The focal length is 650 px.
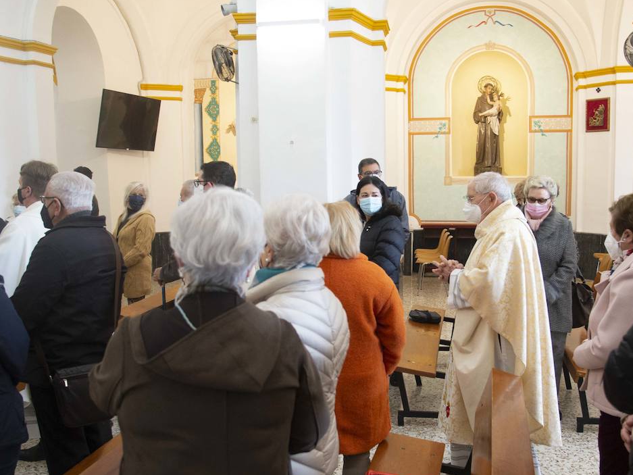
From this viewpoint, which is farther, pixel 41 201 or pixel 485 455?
pixel 41 201

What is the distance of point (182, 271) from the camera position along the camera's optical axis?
5.19 ft

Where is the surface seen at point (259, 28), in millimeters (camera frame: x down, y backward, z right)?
(-2087, -6612, -567)

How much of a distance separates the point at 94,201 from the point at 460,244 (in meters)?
9.68

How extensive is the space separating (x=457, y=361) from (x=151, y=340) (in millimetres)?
2274

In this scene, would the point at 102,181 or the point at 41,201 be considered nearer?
the point at 41,201

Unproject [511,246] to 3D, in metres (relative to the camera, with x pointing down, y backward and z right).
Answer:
(0.05, -3.19, 0.98)

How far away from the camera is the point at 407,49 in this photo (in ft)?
43.6

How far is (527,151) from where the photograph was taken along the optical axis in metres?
13.1

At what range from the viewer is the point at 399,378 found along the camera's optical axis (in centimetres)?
466

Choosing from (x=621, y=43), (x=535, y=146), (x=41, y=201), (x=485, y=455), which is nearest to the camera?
(x=485, y=455)

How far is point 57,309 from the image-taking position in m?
2.95

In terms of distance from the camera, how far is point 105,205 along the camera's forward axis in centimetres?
1107

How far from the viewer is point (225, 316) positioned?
149cm

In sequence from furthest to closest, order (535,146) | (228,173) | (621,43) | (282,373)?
(535,146) → (621,43) → (228,173) → (282,373)

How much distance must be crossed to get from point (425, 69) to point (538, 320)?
434 inches

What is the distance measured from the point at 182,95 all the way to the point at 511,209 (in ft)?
34.3

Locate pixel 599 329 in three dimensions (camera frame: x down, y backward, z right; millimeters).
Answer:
(339, -2323, 1047)

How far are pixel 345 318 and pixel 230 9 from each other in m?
5.70

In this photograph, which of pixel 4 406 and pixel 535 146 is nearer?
pixel 4 406

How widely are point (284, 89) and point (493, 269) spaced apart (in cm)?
400

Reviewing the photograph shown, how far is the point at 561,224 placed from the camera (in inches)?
165

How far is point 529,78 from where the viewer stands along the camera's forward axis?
513 inches
